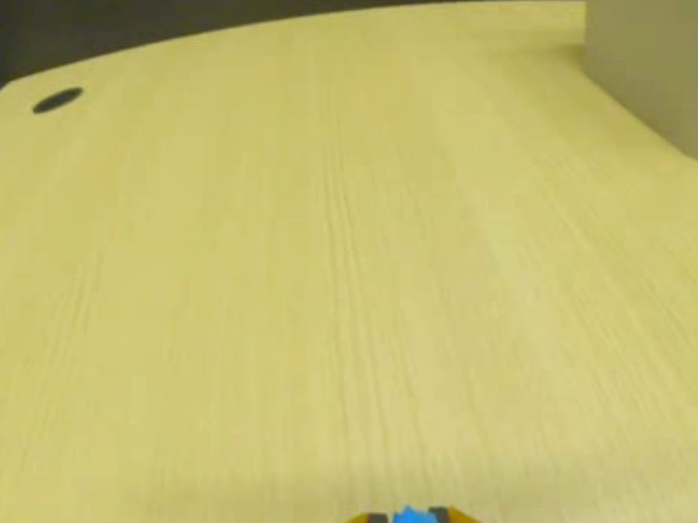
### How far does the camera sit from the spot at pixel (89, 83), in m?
Looks like 0.566 m.

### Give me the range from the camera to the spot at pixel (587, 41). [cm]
39.2 cm from the camera.

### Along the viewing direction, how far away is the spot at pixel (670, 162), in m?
The spot at pixel (670, 162) sits about 0.301 m away.

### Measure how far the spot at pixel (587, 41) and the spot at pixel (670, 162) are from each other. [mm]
The distance is about 161 mm.

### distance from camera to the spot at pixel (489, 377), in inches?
I'd say 7.8 in.

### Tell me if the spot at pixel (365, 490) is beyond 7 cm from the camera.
Yes.

